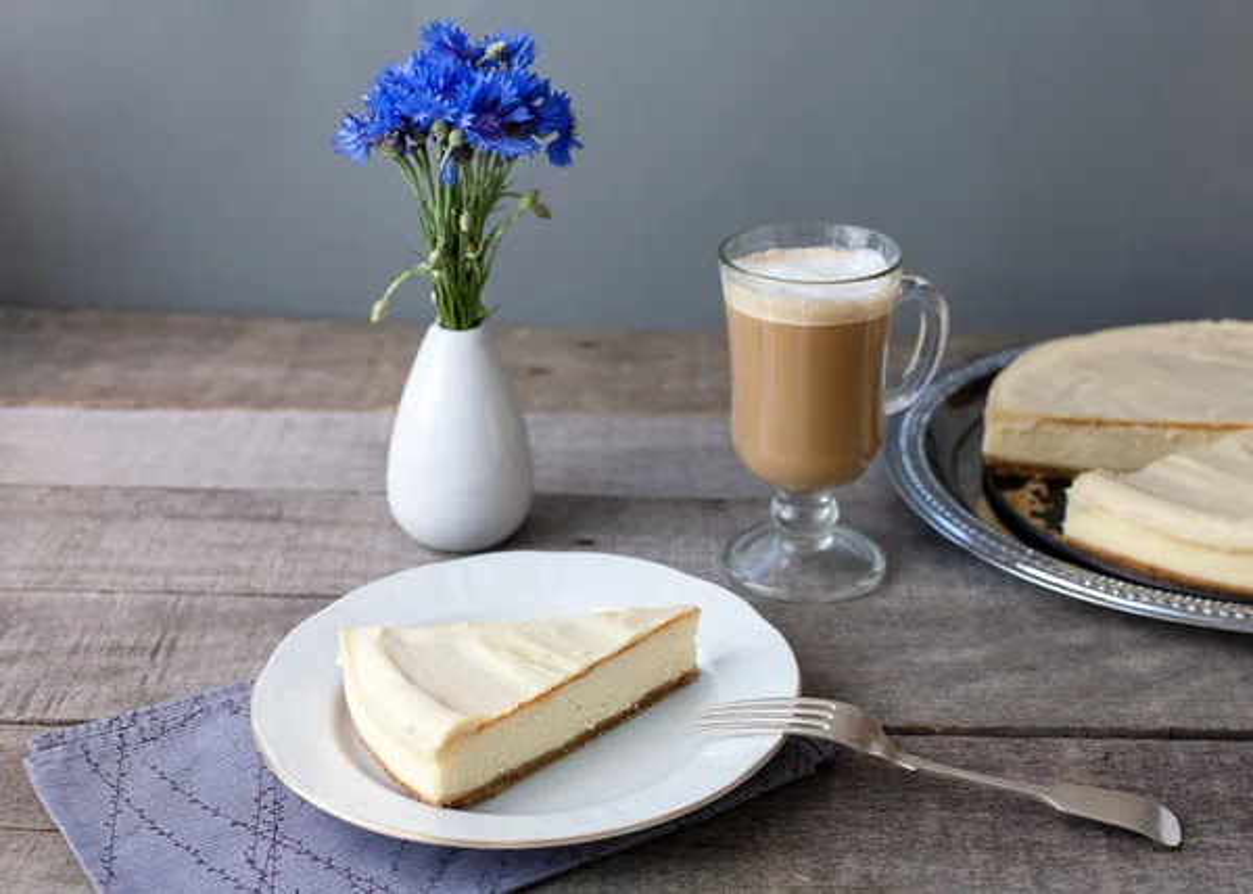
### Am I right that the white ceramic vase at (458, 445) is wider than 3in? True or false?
false

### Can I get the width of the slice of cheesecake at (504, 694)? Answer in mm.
56mm

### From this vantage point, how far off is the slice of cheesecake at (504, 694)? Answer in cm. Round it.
81cm

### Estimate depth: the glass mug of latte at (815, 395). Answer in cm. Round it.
95cm

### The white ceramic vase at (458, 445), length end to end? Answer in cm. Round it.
9cm

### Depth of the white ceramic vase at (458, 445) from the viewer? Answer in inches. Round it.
38in

